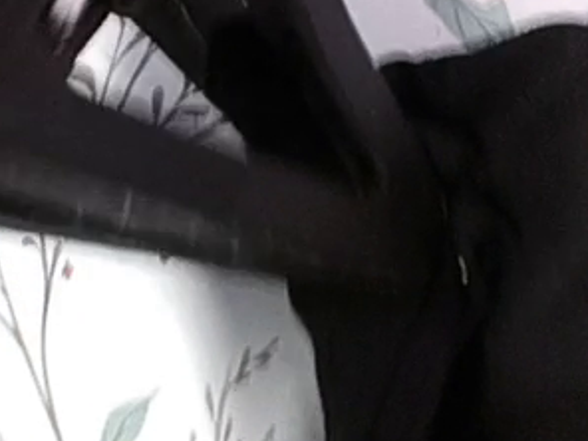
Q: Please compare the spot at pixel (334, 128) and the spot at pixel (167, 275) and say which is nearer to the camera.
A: the spot at pixel (334, 128)
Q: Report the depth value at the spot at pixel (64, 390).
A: about 14.2 centimeters
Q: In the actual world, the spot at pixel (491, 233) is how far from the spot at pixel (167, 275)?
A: about 6.6 centimeters
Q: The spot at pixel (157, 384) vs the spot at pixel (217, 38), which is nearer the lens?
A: the spot at pixel (217, 38)
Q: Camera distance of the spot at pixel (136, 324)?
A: about 13.7 centimeters
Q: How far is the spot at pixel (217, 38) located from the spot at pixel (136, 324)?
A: about 6.3 centimeters
